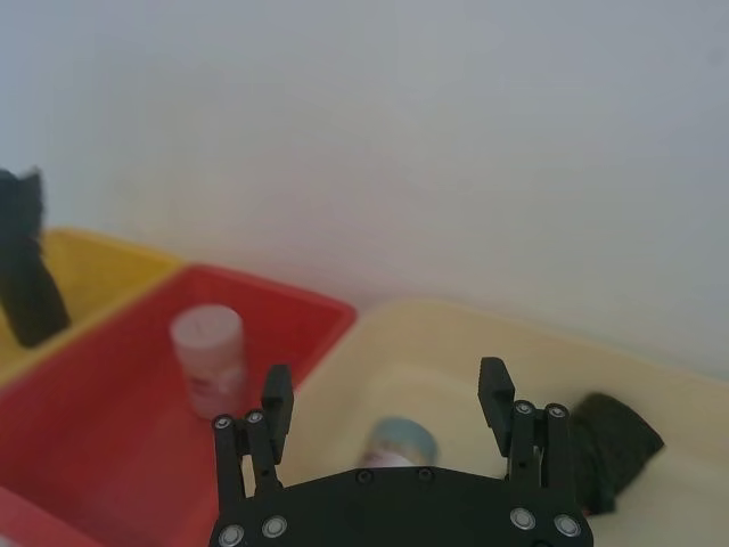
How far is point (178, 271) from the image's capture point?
42.0 centimetres

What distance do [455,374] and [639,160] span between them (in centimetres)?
21.7

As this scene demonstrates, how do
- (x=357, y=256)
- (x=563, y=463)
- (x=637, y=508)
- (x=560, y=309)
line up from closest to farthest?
(x=563, y=463) < (x=637, y=508) < (x=560, y=309) < (x=357, y=256)

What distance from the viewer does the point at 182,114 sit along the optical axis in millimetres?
464

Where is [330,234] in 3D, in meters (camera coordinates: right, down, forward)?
(-0.037, -0.040, 0.459)

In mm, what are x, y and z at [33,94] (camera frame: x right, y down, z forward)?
(-398, -215, 530)

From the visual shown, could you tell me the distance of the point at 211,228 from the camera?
0.528 metres

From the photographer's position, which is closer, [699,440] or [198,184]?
[699,440]

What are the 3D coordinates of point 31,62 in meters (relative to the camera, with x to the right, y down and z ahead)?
(-0.382, -0.241, 0.505)

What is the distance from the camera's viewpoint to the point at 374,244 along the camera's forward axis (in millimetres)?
442

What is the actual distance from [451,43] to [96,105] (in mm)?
415

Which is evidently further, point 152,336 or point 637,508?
point 152,336

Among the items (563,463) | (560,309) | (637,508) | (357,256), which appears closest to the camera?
(563,463)

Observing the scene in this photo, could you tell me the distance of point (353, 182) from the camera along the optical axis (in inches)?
16.37

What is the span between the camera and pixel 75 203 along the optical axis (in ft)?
1.983

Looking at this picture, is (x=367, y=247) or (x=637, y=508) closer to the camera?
(x=637, y=508)

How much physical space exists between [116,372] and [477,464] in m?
0.299

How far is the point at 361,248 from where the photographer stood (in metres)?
0.451

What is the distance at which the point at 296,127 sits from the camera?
0.412 meters

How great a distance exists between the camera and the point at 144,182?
541mm

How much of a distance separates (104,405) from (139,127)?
0.308 metres

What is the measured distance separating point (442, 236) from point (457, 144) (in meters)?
0.085

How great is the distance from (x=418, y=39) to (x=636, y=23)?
13.7cm
